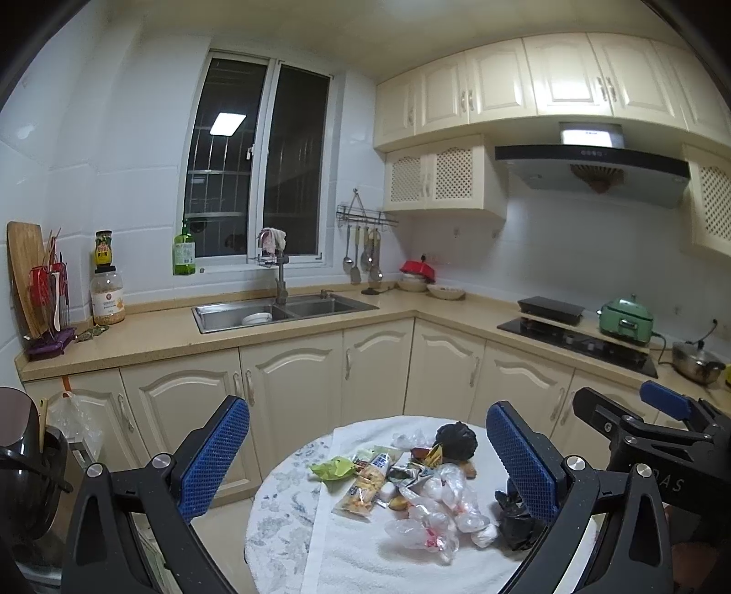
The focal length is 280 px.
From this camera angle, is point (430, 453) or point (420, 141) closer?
point (430, 453)

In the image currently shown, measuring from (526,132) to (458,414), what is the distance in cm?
144.5

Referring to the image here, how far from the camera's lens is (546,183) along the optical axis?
45.53 inches

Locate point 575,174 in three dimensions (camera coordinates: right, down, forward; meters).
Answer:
(0.925, -0.652, 0.932)

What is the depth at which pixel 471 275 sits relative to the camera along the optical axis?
68.29 inches

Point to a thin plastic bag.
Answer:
(76,422)

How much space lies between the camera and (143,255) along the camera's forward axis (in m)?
1.047

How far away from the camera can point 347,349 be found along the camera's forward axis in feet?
4.037

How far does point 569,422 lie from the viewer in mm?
864

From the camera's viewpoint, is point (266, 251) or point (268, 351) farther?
point (266, 251)

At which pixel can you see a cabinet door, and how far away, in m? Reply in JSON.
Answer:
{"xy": [178, 425], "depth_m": 0.830}

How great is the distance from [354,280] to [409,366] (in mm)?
675

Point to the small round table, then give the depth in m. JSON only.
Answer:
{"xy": [278, 498], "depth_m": 0.437}

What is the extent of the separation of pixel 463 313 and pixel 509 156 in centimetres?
79.8

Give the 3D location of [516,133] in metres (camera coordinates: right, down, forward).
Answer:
(0.746, -0.945, 1.107)

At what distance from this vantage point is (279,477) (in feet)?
1.609

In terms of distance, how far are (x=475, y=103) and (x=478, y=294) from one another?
1130mm

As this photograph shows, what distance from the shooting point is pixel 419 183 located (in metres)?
1.589

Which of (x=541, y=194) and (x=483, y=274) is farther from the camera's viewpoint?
(x=483, y=274)

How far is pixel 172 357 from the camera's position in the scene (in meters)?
0.783
